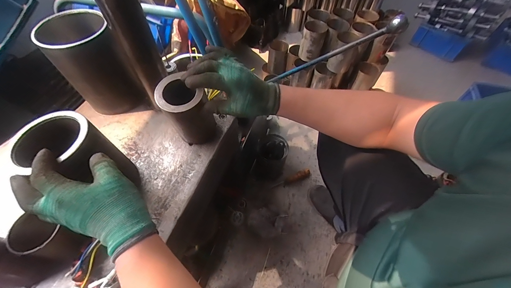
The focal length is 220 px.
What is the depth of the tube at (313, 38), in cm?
92.1
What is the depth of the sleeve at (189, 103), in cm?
45.2
